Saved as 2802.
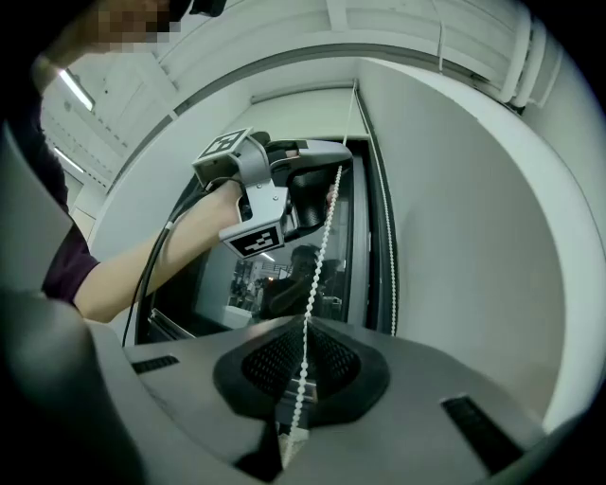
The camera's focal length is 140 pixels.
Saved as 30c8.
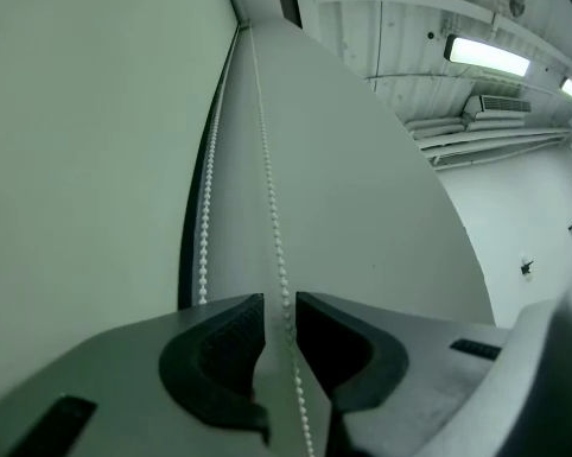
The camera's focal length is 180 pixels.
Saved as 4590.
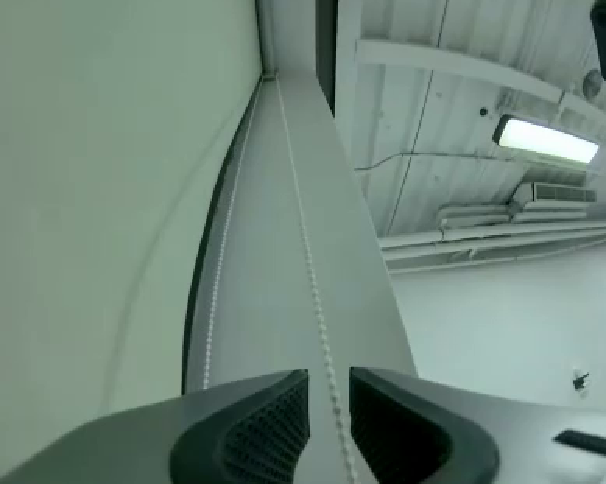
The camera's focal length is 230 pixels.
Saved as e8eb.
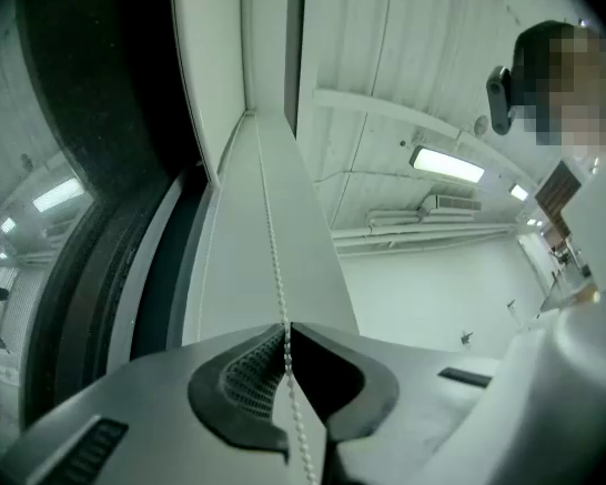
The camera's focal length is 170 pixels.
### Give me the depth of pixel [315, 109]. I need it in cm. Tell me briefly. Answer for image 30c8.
In camera coordinates, pixel [315, 109] has a depth of 19.5 centimetres.

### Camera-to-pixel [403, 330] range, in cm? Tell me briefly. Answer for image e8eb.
Pixel [403, 330] is at a depth of 184.1 centimetres.

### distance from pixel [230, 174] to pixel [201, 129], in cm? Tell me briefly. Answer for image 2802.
As the crow flies, pixel [230, 174] to pixel [201, 129] is 74.6 centimetres.

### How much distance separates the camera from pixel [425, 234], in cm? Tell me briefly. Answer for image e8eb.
Pixel [425, 234] appears at a camera distance of 224.0 centimetres.

